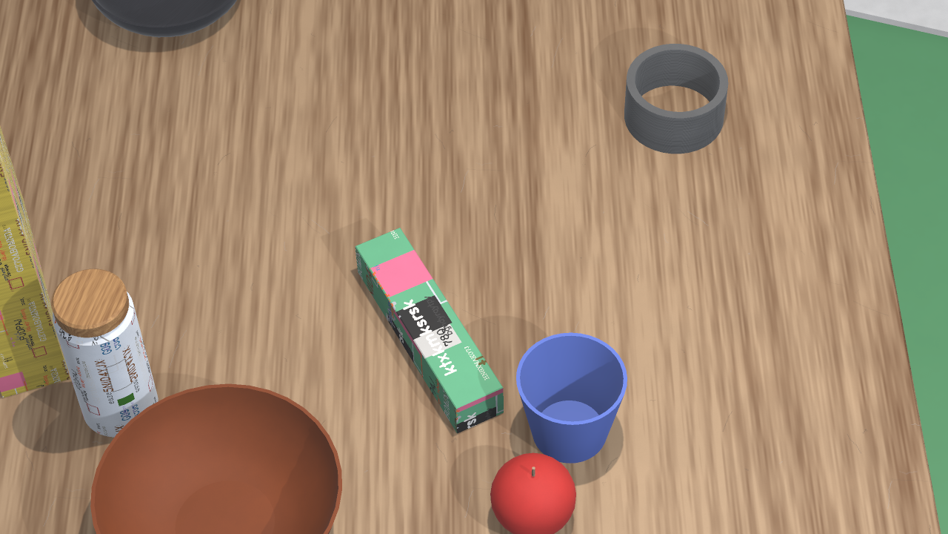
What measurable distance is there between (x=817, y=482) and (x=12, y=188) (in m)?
0.672

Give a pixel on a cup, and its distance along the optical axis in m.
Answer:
(571, 394), 1.579 m

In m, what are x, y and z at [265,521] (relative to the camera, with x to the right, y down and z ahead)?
(-0.163, 0.199, 1.521)

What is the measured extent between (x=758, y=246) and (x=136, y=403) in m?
0.548

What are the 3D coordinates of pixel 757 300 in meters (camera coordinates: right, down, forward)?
(0.241, 0.028, 1.648)

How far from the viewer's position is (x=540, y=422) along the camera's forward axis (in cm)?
150.1

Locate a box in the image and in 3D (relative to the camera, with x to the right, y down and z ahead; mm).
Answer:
(429, 331), at (-36, 52, 1588)

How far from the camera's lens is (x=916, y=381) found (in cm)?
246.8

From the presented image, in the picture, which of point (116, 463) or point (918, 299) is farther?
point (918, 299)

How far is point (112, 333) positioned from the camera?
1470 millimetres

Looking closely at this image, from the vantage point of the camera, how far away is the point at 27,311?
1.526m

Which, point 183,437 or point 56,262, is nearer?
point 183,437

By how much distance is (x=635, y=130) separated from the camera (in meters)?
1.753

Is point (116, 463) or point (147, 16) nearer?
point (116, 463)

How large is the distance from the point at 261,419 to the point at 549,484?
0.795 ft

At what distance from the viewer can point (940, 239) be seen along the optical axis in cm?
260.7

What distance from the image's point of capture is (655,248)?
168.4cm

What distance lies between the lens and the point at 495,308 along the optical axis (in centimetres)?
164.8

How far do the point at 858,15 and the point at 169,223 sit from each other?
145.8 centimetres
